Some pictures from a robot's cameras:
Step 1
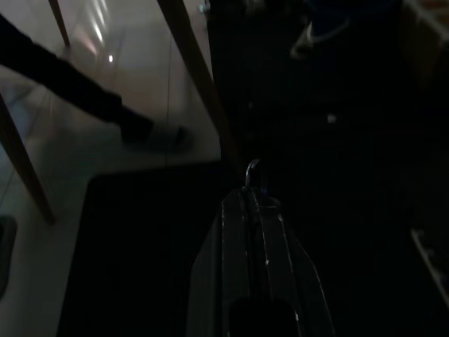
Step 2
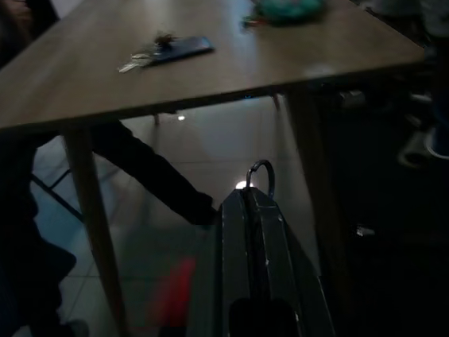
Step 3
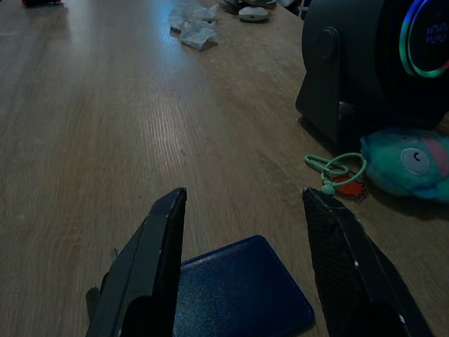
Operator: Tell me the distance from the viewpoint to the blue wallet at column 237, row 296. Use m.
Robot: 0.194 m
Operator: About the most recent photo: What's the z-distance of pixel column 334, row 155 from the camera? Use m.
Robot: 0.307 m
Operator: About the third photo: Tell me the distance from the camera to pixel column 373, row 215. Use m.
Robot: 0.250 m
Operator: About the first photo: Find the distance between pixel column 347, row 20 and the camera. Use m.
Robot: 0.958 m
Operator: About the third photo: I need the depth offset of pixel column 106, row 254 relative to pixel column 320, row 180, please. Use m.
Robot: -0.060 m
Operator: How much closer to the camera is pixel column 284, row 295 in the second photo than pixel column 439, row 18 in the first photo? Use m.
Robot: 0.810 m
